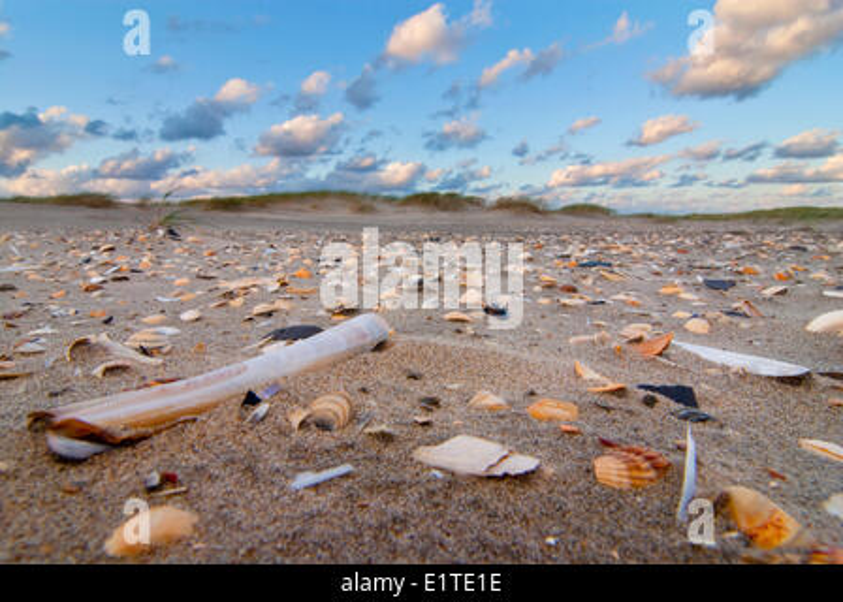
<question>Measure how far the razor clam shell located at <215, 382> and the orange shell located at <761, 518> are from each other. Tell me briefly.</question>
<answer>Roughly 7.5 inches.</answer>
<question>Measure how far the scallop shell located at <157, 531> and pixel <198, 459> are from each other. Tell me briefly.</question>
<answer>Roughly 1.4 inches.</answer>
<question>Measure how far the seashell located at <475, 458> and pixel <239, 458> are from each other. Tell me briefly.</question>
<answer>Roughly 3.0 inches.</answer>
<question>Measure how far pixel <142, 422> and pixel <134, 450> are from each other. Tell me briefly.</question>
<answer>Roughly 0.5 inches.</answer>
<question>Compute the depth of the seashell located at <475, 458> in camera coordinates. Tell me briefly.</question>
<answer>Around 7.5 inches.</answer>
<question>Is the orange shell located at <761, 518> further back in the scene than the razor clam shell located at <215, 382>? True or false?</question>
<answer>false</answer>
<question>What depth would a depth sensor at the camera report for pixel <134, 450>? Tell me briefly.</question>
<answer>Maybe 7.7 inches.</answer>
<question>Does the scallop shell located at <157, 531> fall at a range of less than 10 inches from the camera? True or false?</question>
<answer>true</answer>
